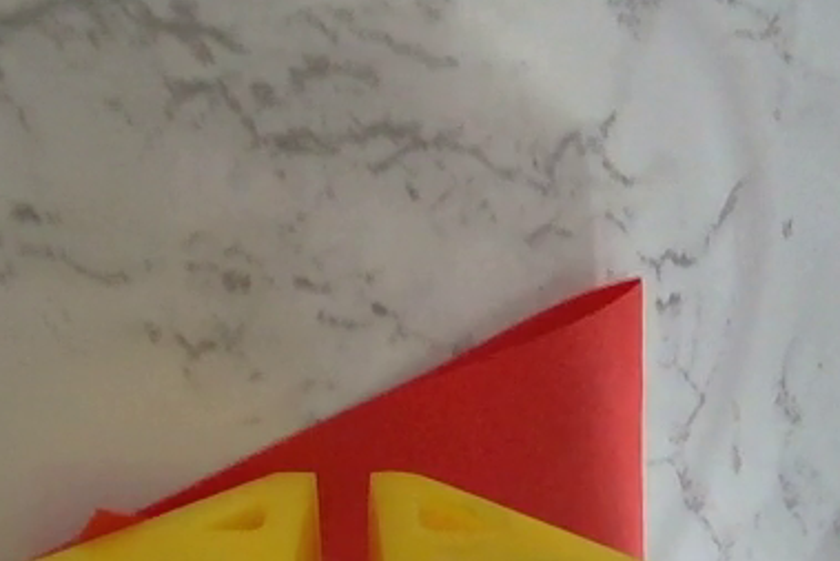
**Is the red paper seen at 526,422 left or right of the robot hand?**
Easy: right.

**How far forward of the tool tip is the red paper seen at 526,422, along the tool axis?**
20 millimeters ahead.

